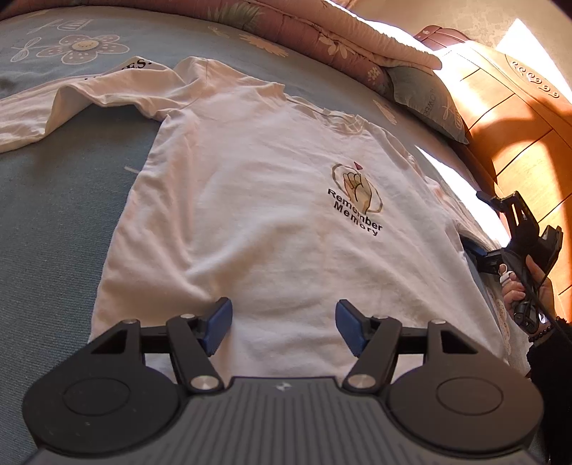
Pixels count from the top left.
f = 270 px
Input: is the camera less than 7.6 cm away from pixel (137, 202)
Return a boolean.
Output: false
Input: is the camera less than 8 cm away from pixel (255, 360)
Return a boolean.
Output: false
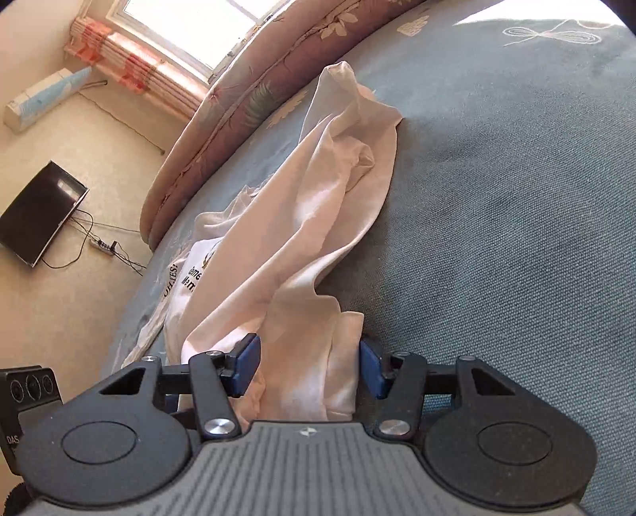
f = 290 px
Input: is the camera less than 100 cm away from pixel (165, 147)
Return a boolean.
Output: false
Input: is the camera less than 20 cm away from pixel (474, 314)
Return a boolean.
Output: true
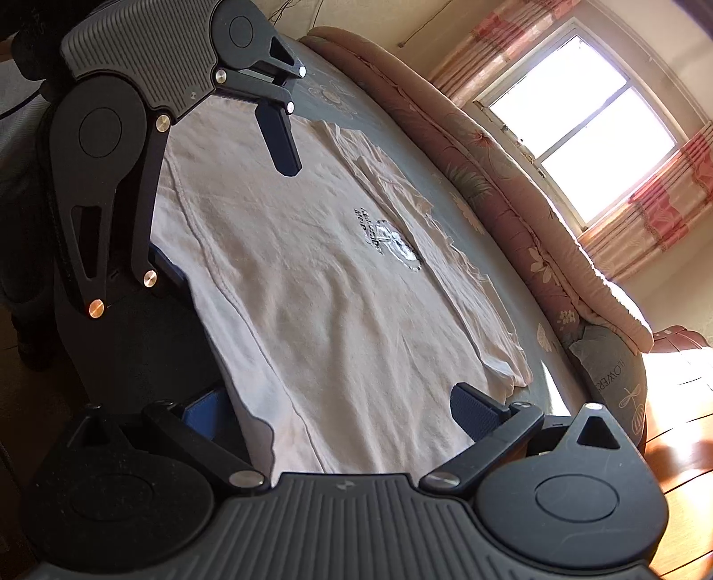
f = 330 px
Input: is the camera less than 10 cm away from pixel (200, 185)
Return a boolean.
Output: false
Input: is the camera less than 8 cm away from pixel (294, 564)
Return a boolean.
Output: true
